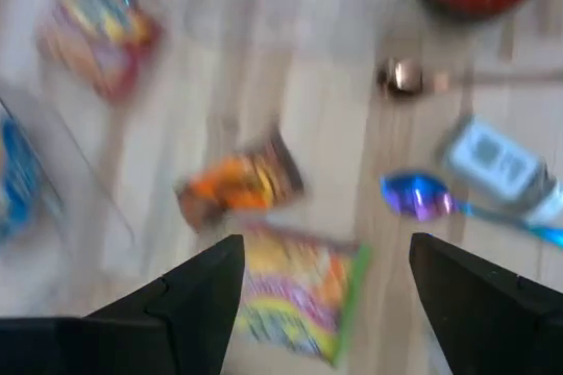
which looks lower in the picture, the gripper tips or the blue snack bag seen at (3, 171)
the gripper tips
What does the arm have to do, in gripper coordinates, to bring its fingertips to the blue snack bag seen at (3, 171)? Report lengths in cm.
31.3 centimetres left / 4.1 centimetres down / 22.7 centimetres forward
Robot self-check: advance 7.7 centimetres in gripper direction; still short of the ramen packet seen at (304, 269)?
yes
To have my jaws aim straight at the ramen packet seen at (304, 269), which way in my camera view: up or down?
down
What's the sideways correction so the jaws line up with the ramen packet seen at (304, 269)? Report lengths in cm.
0.8 centimetres left
